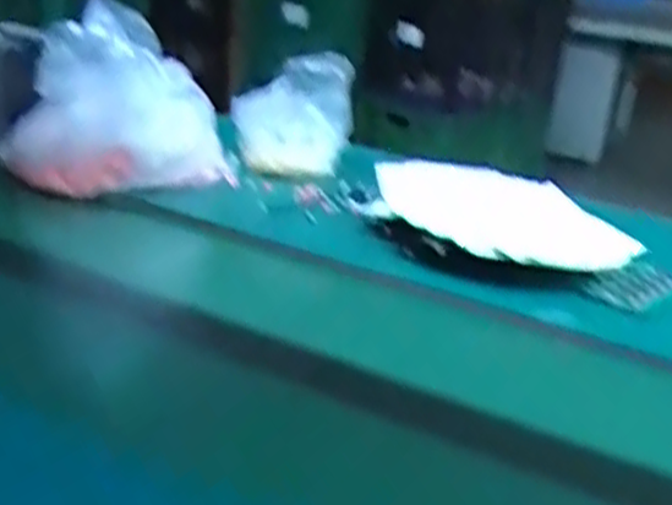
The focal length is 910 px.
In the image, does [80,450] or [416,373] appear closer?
[80,450]

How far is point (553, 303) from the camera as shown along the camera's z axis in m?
1.011

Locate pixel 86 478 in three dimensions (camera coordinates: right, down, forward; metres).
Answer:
(-0.268, 0.242, 0.970)

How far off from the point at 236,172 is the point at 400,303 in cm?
31.2

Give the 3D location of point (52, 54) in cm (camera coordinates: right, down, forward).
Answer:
(-34.4, -23.9, 109.5)

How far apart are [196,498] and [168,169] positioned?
1.468 ft

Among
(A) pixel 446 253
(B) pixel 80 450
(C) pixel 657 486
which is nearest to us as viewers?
(C) pixel 657 486

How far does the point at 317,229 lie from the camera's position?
1.164 metres

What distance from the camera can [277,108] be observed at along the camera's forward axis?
1277 millimetres

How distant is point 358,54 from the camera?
2.901m

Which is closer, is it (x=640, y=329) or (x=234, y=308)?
(x=640, y=329)

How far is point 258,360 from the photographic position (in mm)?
938

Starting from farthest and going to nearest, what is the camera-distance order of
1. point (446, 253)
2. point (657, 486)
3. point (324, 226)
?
point (324, 226)
point (446, 253)
point (657, 486)

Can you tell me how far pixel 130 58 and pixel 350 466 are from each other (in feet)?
1.937

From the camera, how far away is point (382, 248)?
1.093 meters

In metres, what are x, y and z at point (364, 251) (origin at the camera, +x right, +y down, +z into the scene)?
(0.034, -0.001, 1.108)

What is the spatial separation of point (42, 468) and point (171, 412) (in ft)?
0.526

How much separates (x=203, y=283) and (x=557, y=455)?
0.596 meters

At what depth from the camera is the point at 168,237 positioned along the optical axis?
1.166 meters

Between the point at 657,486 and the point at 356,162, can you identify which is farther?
the point at 356,162

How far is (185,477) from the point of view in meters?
0.992

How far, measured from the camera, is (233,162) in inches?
50.39

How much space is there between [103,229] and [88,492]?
0.318 meters
